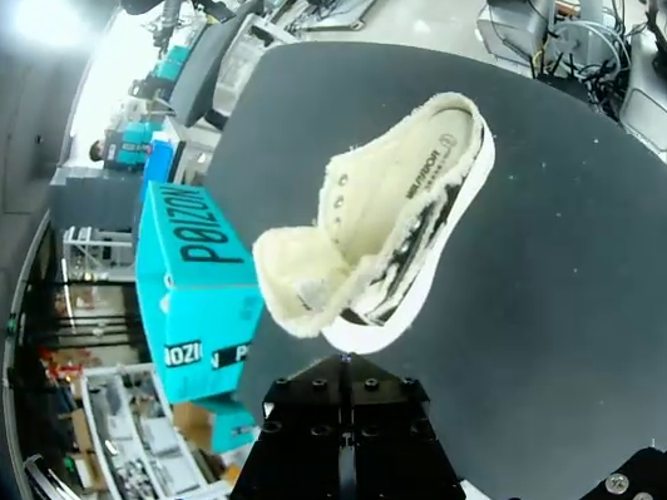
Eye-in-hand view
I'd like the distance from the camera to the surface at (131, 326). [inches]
103.8
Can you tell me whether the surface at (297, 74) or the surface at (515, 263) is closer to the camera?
surface at (515, 263)
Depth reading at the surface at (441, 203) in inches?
6.4
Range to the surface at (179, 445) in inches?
55.4
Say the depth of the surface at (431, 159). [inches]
8.1
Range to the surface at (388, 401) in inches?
2.9
